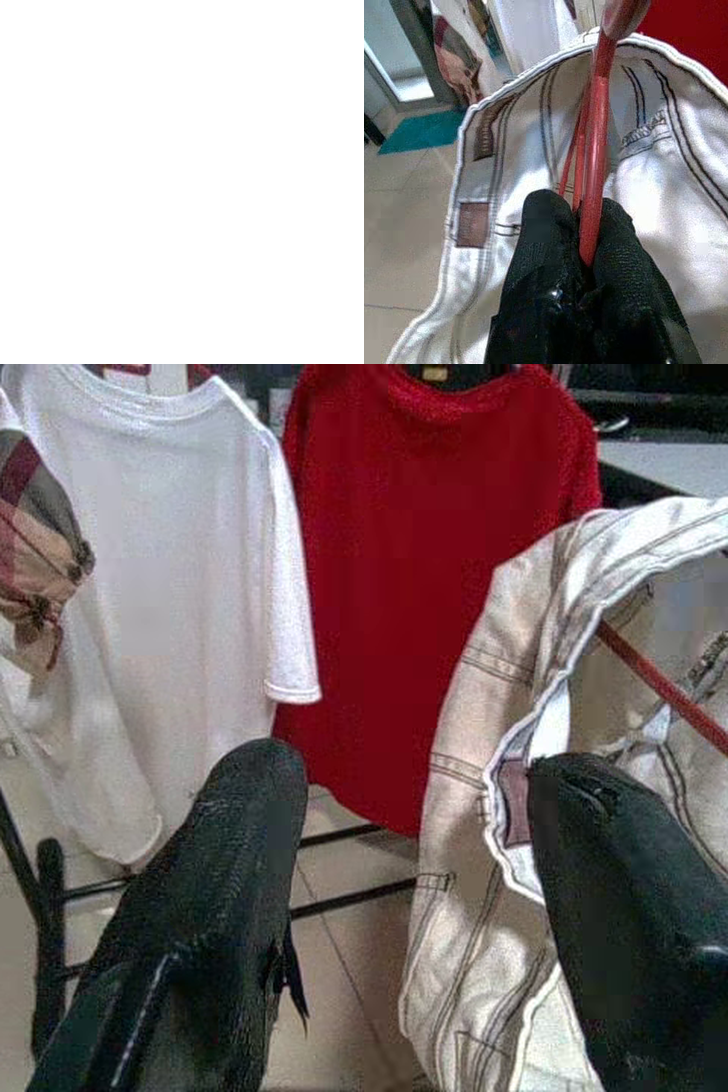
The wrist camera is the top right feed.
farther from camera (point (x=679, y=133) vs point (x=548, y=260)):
Point (x=679, y=133)
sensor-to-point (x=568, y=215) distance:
0.076 meters
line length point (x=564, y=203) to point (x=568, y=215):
0.005 meters
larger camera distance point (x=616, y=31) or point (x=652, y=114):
Point (x=652, y=114)
